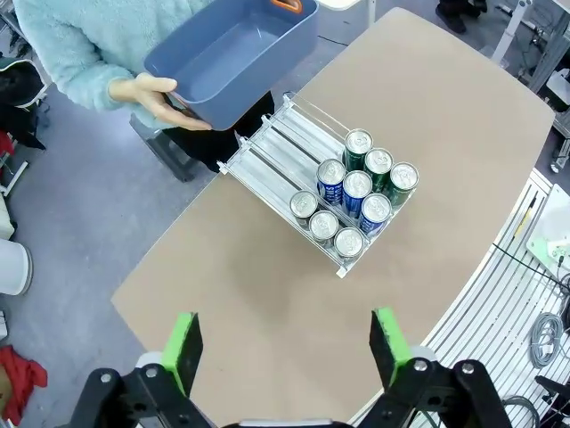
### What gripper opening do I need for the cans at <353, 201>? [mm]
about 42 mm

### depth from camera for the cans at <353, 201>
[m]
about 0.565 m

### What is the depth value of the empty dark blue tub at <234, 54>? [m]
about 0.553 m

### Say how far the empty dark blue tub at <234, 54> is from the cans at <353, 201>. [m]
about 0.356 m

